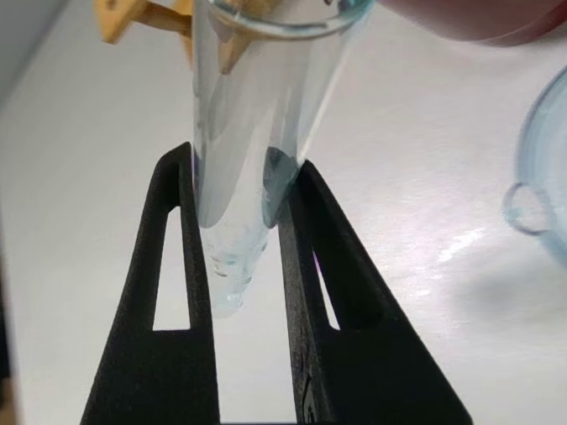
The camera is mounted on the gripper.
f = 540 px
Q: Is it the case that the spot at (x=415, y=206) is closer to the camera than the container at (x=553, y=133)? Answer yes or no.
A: no
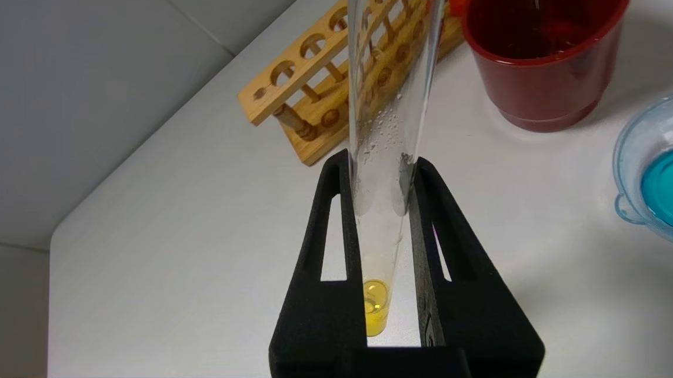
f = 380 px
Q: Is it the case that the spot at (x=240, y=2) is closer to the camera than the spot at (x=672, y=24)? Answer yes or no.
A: no
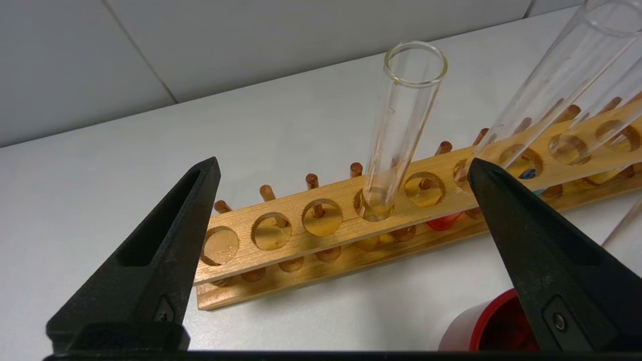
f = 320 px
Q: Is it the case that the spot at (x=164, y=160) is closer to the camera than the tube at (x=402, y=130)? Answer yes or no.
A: no
